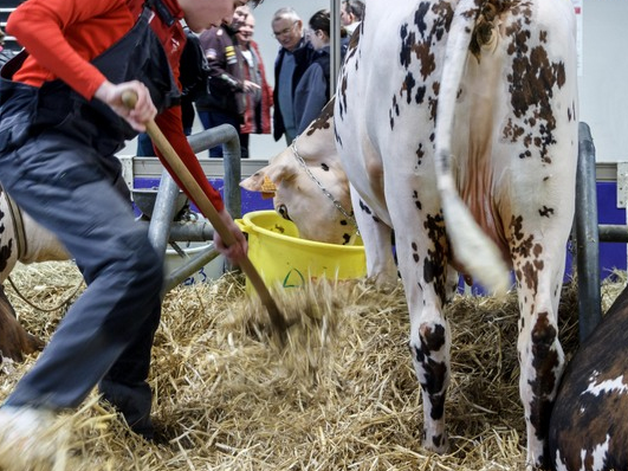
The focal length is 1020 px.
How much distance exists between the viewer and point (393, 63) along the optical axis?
2944mm

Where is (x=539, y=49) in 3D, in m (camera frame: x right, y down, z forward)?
(0.62, -0.51, 2.80)

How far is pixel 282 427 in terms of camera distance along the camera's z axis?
10.4 feet

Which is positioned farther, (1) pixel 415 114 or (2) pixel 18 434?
(1) pixel 415 114

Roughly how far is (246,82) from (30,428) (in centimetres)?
437

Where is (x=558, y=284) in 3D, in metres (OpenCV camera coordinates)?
(0.70, 0.14, 2.92)

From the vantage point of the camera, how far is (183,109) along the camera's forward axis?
6400 mm

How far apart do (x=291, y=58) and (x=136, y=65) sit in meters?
3.75

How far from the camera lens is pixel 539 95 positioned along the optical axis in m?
2.80

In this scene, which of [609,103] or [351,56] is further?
[609,103]

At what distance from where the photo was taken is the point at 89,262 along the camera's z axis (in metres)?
2.57

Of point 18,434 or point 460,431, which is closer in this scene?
point 18,434

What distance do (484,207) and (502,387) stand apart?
84cm

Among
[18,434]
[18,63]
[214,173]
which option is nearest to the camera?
[18,434]

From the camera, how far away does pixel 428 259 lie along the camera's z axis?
3015mm

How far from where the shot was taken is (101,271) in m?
2.57

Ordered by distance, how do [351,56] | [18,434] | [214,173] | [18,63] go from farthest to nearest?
1. [214,173]
2. [351,56]
3. [18,63]
4. [18,434]

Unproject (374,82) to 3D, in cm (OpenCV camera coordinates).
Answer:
(18, -46, 306)

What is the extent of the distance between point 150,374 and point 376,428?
84 centimetres

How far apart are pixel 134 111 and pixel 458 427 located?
1.54 metres

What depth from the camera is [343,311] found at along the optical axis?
12.4ft

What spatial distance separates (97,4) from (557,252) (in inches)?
56.7

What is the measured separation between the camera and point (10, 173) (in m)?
2.71
